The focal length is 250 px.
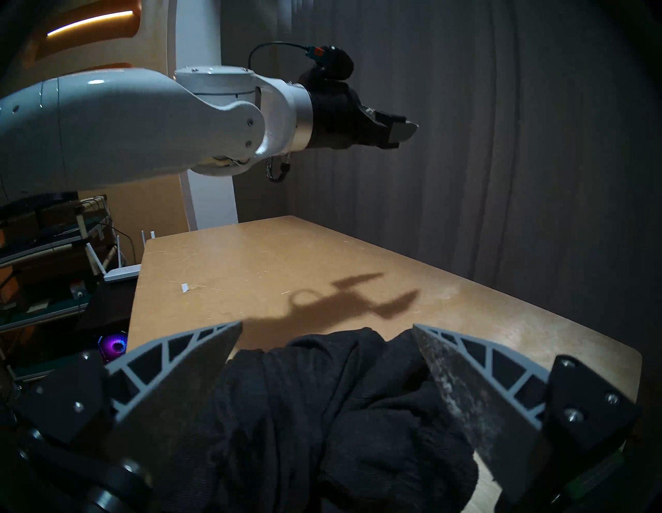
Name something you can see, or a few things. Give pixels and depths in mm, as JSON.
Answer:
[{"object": "cloth", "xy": [322, 412], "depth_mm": 150}]

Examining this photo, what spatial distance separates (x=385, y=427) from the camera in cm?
14.2

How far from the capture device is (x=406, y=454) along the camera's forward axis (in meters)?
0.128

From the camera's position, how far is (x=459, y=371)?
7.6 cm

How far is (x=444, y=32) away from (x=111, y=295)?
1.607m

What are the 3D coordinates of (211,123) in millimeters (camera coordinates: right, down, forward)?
(-92, -104, 188)

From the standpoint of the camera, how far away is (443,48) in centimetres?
82.8

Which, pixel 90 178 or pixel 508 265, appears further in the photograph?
pixel 508 265

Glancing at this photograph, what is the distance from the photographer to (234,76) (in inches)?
7.66

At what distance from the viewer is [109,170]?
149mm

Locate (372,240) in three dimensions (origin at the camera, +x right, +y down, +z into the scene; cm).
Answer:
(25.7, -8.2, 141.9)

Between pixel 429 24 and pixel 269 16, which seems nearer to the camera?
pixel 429 24

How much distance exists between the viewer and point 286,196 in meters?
2.184

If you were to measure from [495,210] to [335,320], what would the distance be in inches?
31.09

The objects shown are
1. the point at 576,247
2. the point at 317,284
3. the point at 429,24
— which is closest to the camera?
the point at 317,284

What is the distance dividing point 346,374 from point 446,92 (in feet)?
3.583

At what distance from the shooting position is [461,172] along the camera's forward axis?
91.9 centimetres

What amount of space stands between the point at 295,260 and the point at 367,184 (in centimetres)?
86.3
